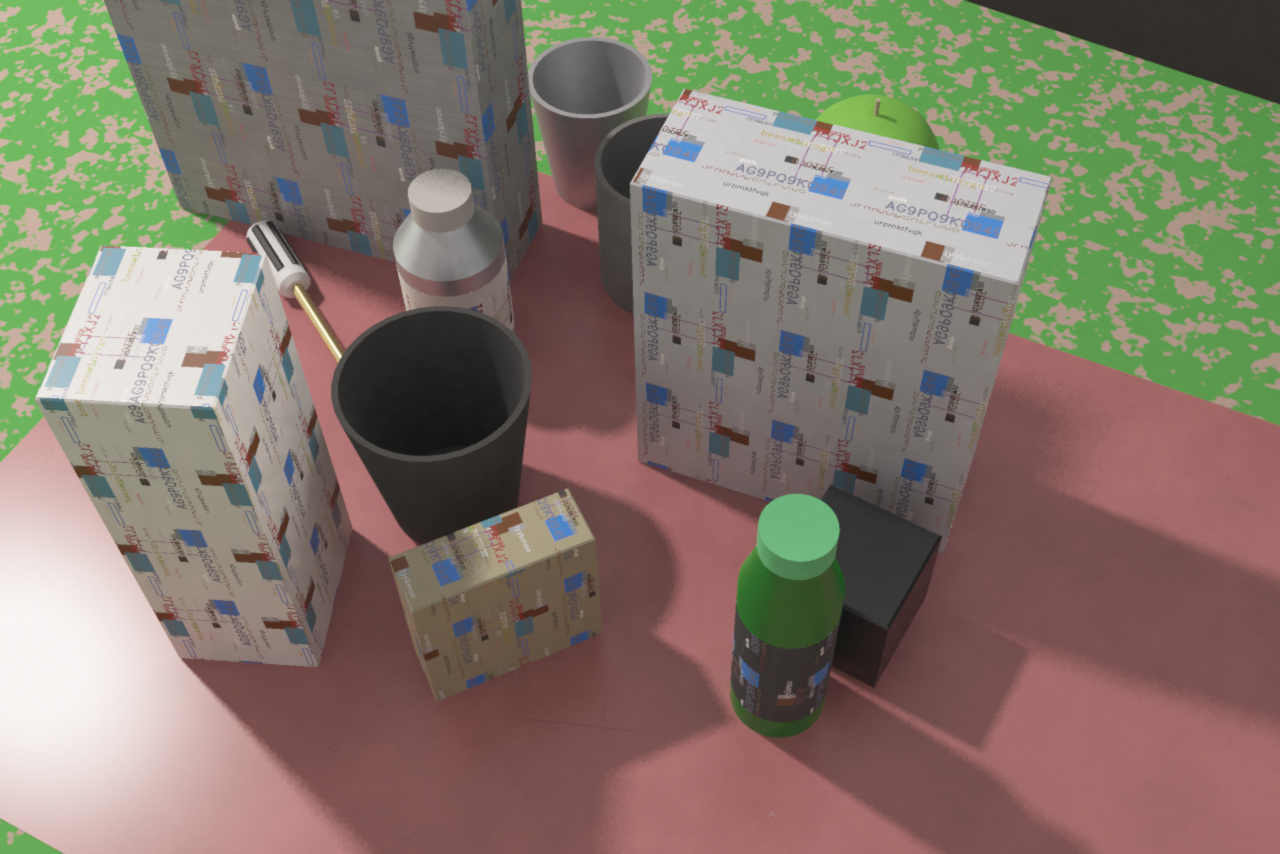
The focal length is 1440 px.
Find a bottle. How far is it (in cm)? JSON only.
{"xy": [787, 618], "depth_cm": 55.0}
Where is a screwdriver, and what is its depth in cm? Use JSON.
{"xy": [291, 277], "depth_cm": 77.7}
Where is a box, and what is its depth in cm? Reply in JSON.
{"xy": [203, 450], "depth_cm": 52.2}
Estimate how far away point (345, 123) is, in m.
0.731
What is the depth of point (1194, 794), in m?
0.610
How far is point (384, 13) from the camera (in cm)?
66.4
